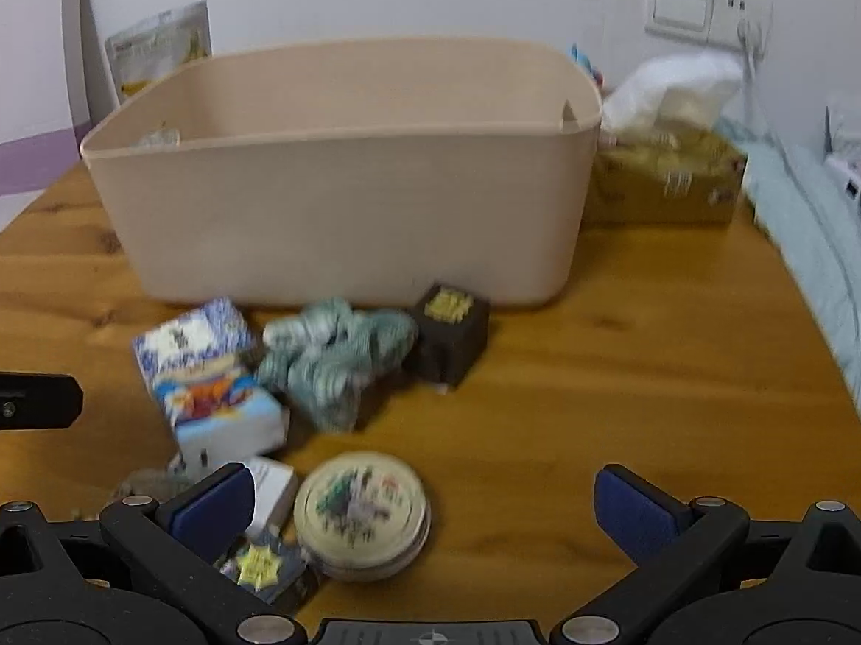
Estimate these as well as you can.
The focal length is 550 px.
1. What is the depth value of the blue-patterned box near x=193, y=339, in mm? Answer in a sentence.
The camera sees the blue-patterned box near x=193, y=339 at a depth of 279 mm.
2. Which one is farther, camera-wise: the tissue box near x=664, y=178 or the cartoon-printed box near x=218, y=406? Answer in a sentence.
Between the tissue box near x=664, y=178 and the cartoon-printed box near x=218, y=406, the object deeper in the scene is the tissue box.
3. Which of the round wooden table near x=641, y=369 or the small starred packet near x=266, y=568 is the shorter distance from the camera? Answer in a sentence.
When the round wooden table near x=641, y=369 and the small starred packet near x=266, y=568 are compared by distance to the camera, the closer is the small starred packet.
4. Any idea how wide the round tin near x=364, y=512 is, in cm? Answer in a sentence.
The width of the round tin near x=364, y=512 is 5.4 cm.
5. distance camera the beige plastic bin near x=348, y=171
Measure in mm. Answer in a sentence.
The estimated depth of the beige plastic bin near x=348, y=171 from the camera is 243 mm.
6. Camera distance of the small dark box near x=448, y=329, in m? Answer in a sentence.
The camera is separated from the small dark box near x=448, y=329 by 0.265 m.
